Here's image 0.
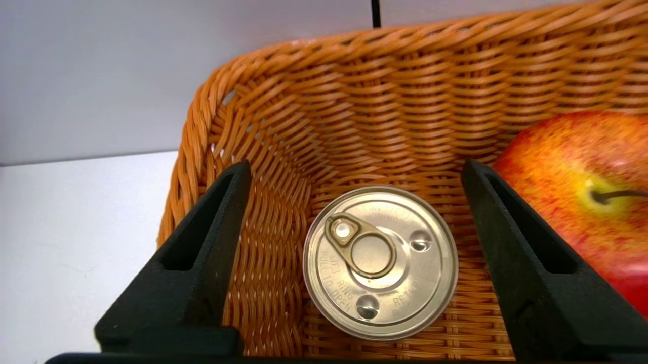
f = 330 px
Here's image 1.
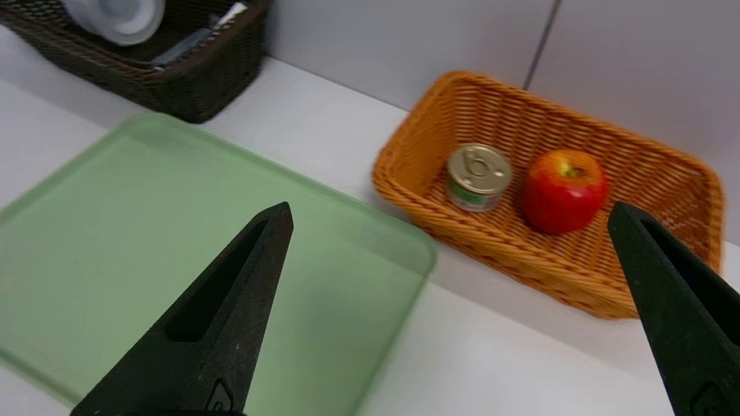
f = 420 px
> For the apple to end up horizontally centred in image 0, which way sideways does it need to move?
left
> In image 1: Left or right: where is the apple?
right
